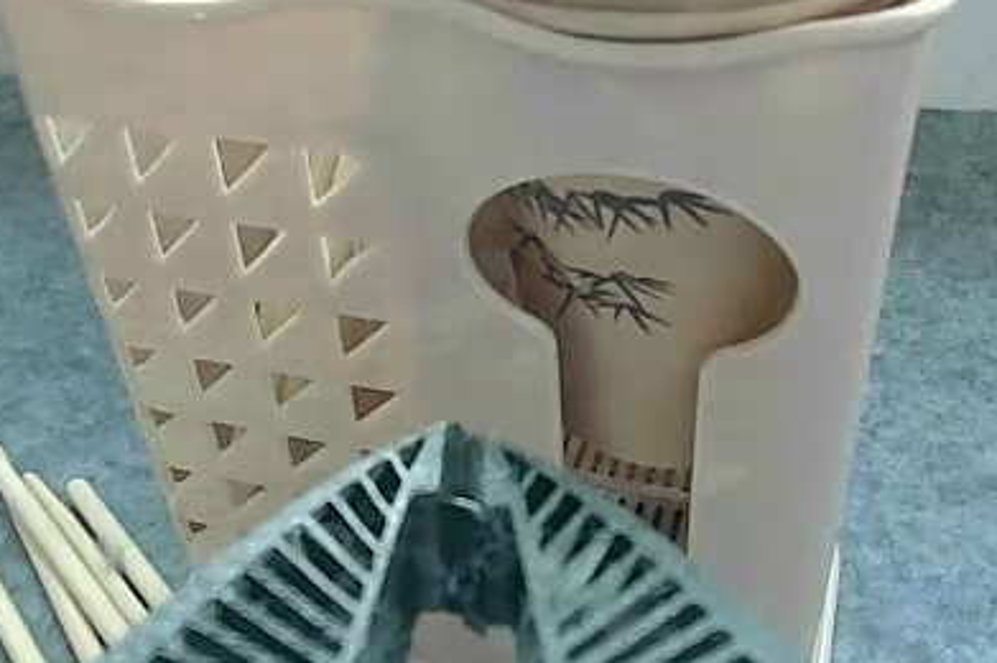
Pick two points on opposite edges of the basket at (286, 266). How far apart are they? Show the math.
Real size ≈ 13.5 cm
Edges: (60, 202), (884, 264)
Size in pixels = sqrt((884 - 60)^2 + (264 - 202)^2) = 826 px
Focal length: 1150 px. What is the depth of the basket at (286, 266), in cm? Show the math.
Depth = focal length * real size / size in pixels = 1150 * 13.5 / 826 = 18.8 cm
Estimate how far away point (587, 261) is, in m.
0.175
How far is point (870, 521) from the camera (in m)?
0.279
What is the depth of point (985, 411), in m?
0.310
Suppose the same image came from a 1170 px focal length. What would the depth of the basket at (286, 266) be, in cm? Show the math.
Depth = focal length * real size / size in pixels = 1170 * 13.5 / 826 = 19.1 cm
